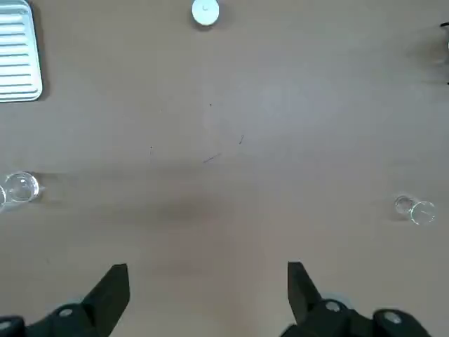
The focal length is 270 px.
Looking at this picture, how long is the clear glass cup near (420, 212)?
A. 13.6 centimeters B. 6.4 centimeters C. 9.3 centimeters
C
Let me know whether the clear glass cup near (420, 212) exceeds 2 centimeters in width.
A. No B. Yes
B
